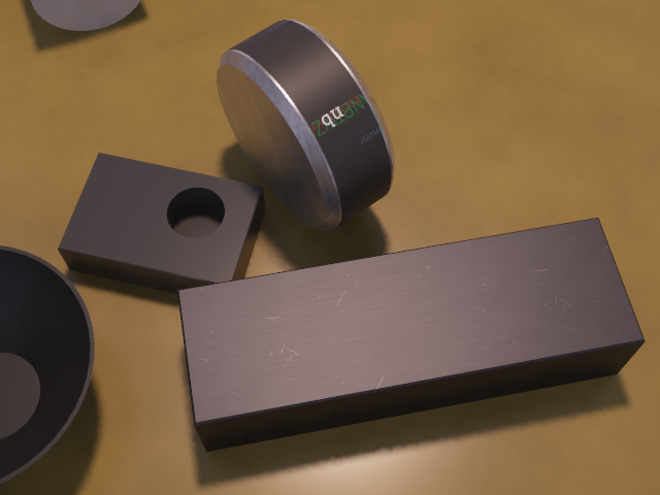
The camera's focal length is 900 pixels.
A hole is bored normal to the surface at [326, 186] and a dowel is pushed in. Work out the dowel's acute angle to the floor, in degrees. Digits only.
17
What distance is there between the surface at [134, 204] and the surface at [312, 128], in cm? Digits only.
10
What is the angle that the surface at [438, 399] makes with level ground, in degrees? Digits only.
90
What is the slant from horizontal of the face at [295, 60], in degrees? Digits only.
3
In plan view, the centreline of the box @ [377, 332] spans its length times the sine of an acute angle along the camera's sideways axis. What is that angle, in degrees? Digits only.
79
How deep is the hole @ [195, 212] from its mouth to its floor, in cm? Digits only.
2
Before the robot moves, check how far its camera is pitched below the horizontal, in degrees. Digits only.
63
